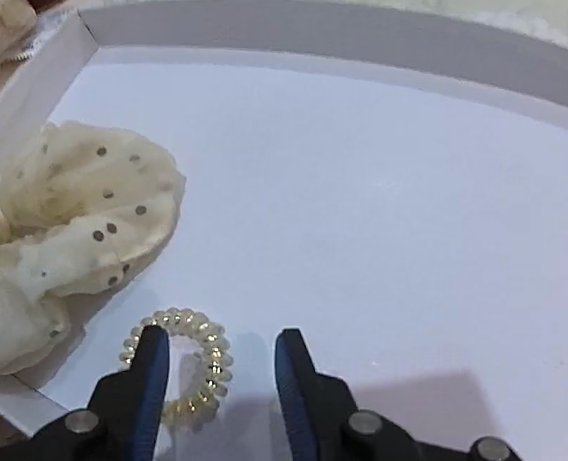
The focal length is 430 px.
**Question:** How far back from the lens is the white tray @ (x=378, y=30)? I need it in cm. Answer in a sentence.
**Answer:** The z-distance from the camera to the white tray @ (x=378, y=30) is 18.9cm.

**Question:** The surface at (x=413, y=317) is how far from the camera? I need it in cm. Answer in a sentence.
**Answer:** Seen from the camera, the surface at (x=413, y=317) lies at a depth of 14.5cm.

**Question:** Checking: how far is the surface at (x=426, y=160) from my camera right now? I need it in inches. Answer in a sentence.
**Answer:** The camera sees the surface at (x=426, y=160) at a depth of 6.8in.

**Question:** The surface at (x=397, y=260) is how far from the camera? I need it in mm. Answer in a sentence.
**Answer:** From the lens, the surface at (x=397, y=260) is about 156mm away.

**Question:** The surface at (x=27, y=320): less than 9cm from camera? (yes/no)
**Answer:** no

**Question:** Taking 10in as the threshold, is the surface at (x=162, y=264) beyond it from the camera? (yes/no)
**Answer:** no

